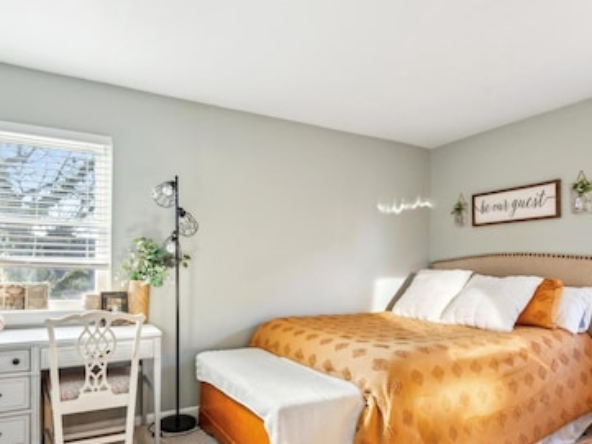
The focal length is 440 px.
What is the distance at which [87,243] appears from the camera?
117 inches

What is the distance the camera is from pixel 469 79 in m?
3.18

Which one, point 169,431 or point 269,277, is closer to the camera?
point 169,431

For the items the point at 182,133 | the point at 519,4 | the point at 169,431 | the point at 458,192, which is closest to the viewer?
the point at 519,4

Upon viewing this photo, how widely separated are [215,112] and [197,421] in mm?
2377

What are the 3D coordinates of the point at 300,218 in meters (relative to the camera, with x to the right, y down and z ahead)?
(0.03, -0.01, 3.89)

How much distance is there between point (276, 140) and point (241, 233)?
87 cm

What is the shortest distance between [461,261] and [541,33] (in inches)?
87.2

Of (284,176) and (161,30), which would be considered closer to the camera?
(161,30)

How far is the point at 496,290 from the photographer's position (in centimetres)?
341

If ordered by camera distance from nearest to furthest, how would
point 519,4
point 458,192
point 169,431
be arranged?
point 519,4 → point 169,431 → point 458,192

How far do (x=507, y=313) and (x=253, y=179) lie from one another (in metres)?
2.18

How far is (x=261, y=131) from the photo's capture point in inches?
148

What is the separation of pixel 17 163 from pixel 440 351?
2825 millimetres

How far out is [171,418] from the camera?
3.02 meters

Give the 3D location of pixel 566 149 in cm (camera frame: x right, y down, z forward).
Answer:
(210, -53, 364)

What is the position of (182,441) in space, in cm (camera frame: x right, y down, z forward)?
(-74, 144, 269)

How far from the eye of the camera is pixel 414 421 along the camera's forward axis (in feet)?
6.63

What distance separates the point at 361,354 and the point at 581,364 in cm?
174

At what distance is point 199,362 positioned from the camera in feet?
9.76

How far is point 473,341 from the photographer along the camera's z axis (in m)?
2.60

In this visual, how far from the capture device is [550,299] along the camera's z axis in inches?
127

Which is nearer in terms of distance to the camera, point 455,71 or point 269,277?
point 455,71
